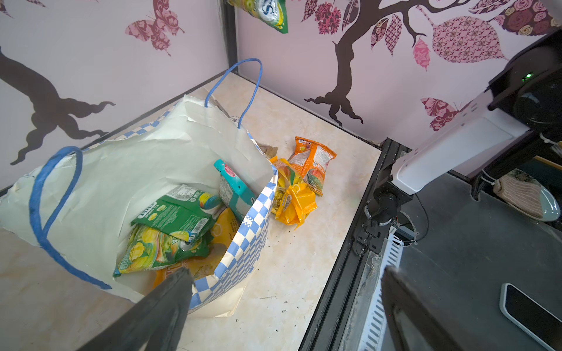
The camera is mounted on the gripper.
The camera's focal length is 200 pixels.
<question>If the camera pans steadily, which direction, left or right, makes the bag @ (123,172) drop out of view soonest?</question>
<answer>right</answer>
<question>If the photo were rotated 360 degrees, which side would the bag @ (123,172) end up on, left or right?</question>
<answer>left</answer>
